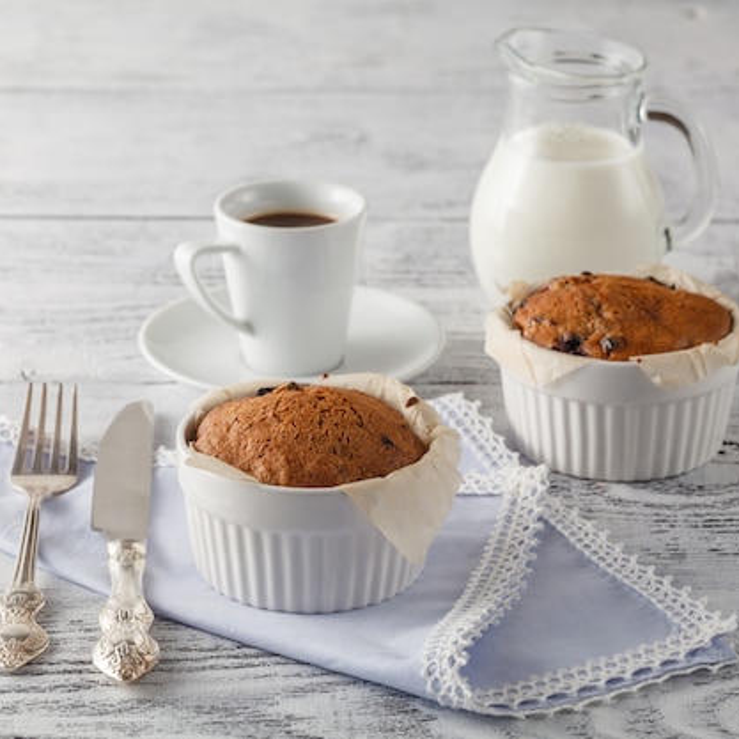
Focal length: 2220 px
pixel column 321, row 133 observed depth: 141.2 centimeters.
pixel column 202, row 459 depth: 83.1 centimeters.
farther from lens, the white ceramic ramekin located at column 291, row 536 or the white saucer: The white saucer.
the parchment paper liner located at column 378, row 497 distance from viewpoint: 81.0 centimeters.
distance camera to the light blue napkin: 80.2 centimeters.
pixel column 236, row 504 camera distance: 82.1 centimeters.
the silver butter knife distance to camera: 85.2 centimeters.
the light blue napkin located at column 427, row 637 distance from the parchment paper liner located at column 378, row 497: 5.4 centimeters.
